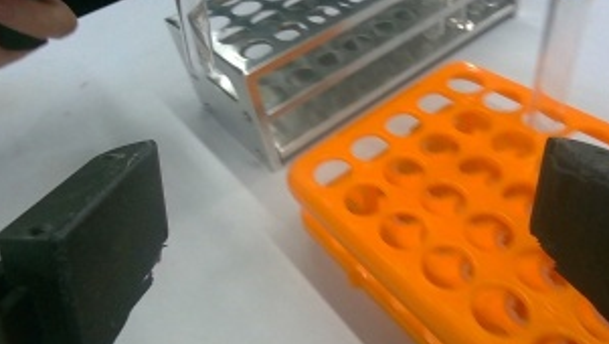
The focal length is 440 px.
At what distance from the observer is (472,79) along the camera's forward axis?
23.2 centimetres

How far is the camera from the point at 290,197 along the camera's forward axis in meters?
0.26

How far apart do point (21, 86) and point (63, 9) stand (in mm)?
217

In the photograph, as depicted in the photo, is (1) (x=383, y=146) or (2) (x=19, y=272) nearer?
(2) (x=19, y=272)

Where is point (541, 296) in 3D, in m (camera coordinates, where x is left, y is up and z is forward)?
(-0.078, -0.041, 0.142)

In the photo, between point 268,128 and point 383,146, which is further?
point 268,128

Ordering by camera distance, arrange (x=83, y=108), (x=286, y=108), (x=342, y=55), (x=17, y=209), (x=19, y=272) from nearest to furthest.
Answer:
(x=19, y=272), (x=286, y=108), (x=342, y=55), (x=17, y=209), (x=83, y=108)

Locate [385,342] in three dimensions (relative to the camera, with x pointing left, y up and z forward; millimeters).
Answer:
(-35, -74, 191)

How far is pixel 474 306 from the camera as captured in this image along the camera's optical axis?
0.477ft

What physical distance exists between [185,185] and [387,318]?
0.15 metres

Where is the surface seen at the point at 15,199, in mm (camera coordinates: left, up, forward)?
(194, -18, 300)

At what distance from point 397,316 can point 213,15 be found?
0.676ft

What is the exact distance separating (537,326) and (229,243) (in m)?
0.16

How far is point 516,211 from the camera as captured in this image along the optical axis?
169 mm

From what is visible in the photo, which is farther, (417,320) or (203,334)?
(203,334)

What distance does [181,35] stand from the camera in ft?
0.90

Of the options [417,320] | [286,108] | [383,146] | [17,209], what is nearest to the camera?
[417,320]

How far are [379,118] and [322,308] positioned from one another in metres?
0.10

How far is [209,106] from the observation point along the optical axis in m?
0.32

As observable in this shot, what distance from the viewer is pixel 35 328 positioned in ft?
0.22

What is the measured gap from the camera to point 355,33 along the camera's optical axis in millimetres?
283

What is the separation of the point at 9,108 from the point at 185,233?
24.6 cm

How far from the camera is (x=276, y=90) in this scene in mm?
257
